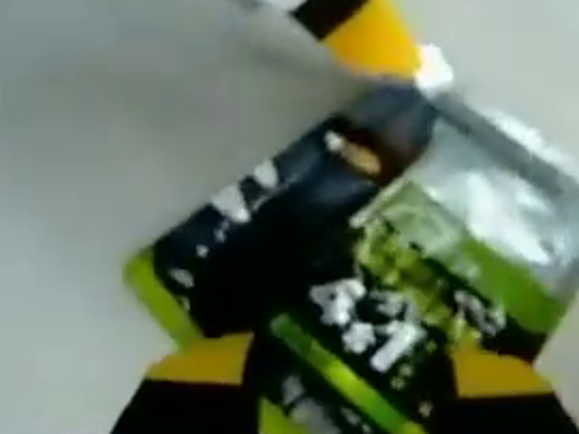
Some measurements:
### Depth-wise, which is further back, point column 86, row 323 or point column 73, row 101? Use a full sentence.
Between point column 86, row 323 and point column 73, row 101, the one lying at greater depth is point column 73, row 101.

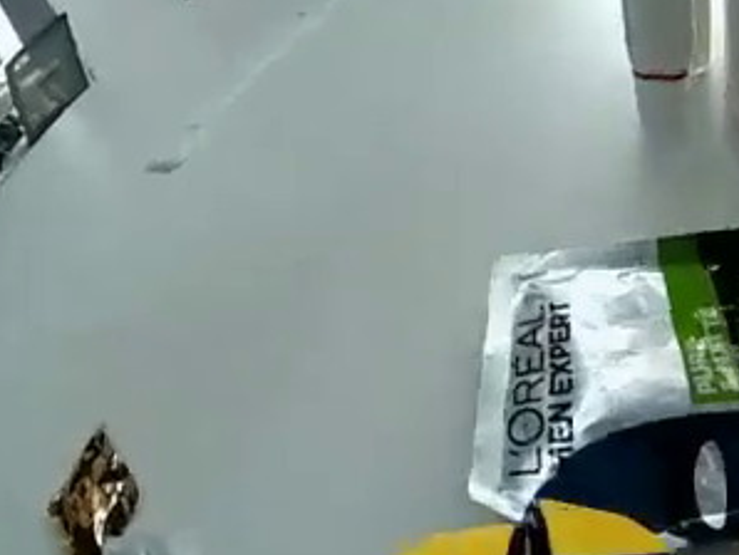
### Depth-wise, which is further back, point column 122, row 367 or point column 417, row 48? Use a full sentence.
Between point column 122, row 367 and point column 417, row 48, the one lying at greater depth is point column 417, row 48.

